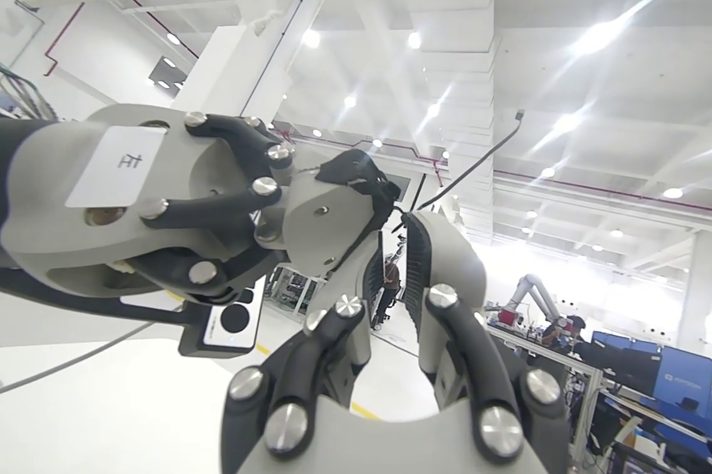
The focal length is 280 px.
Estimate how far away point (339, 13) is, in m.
3.856
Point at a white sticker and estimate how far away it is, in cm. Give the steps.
Location: (115, 174)
Edges: (97, 207), (142, 127)
Size in the image = sqrt((142 - 97)^2 + (207 - 127)^2) = 92 px
Physical size: about 3.8 cm
Distance = focal length * physical size / size in the image = 280 * 3.8 / 92 = 11.6 cm
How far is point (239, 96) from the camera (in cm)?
217.5
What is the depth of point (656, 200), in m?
4.585
